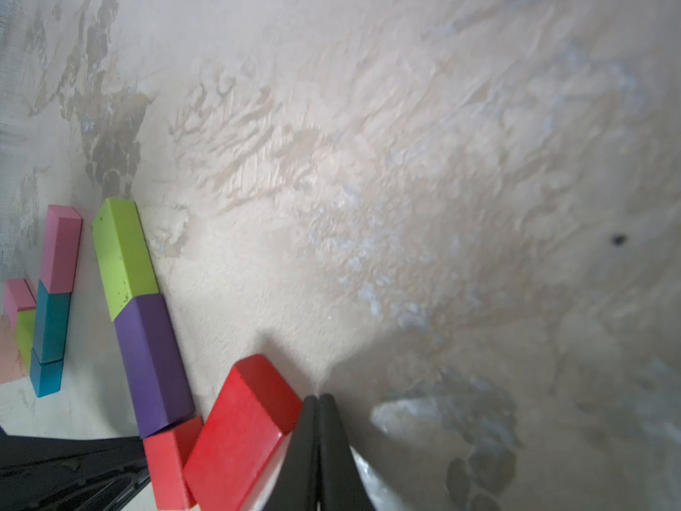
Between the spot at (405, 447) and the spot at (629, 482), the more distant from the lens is the spot at (405, 447).
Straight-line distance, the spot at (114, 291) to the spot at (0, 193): 42.2 cm.
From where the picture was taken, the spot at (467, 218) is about 7.7 cm away.
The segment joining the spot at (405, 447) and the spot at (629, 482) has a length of 4.7 cm.
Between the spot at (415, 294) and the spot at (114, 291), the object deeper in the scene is the spot at (114, 291).
